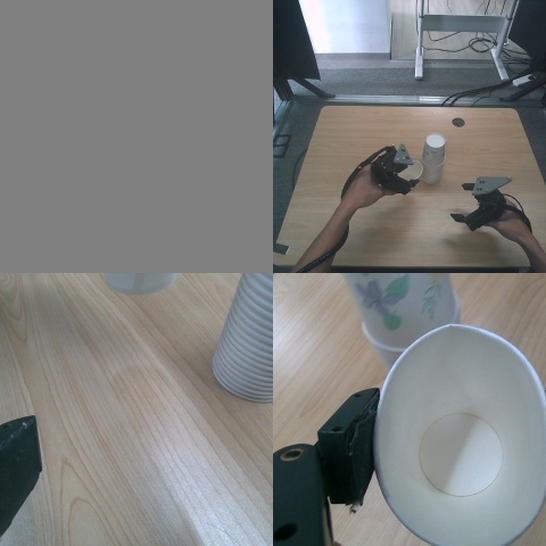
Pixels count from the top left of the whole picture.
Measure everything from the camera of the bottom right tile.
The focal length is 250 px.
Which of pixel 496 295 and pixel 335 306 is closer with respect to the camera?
pixel 496 295

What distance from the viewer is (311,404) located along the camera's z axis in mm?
295

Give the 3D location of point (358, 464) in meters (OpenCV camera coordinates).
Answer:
(-0.016, 0.017, 0.080)

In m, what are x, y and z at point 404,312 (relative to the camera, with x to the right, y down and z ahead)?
(-0.003, -0.056, 0.144)

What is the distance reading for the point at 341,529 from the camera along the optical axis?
232mm

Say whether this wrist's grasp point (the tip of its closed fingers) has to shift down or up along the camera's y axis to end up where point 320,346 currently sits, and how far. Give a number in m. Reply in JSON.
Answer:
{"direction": "up", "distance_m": 0.082}

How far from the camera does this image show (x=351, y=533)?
0.750 ft

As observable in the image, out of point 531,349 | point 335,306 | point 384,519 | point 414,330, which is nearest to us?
point 414,330

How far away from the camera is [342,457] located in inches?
2.95

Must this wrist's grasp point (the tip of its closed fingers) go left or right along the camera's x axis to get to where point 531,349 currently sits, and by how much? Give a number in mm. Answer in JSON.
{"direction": "right", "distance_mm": 107}

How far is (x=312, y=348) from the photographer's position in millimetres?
328

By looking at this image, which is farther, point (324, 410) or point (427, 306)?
point (324, 410)

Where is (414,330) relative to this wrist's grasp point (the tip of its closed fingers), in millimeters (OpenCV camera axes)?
(-20, -52, 46)

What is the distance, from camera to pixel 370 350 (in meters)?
0.304

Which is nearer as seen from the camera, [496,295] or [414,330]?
[414,330]

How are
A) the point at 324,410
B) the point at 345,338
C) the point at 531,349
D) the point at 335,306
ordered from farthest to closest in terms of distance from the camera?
the point at 335,306
the point at 345,338
the point at 324,410
the point at 531,349

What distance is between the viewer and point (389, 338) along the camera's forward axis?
0.164m

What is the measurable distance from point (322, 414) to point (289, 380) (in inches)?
2.77

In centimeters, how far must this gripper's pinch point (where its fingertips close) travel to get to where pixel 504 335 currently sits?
19.6

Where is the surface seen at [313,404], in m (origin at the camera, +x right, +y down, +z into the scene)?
(-0.107, -0.006, 0.294)

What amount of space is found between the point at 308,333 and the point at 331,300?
0.191ft

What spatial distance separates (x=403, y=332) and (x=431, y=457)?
0.260 ft

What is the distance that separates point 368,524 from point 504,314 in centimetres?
26.5

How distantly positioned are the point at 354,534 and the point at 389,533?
0.108 feet

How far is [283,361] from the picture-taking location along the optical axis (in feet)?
1.088

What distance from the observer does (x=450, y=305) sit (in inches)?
6.34

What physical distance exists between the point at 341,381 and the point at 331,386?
1.3 cm
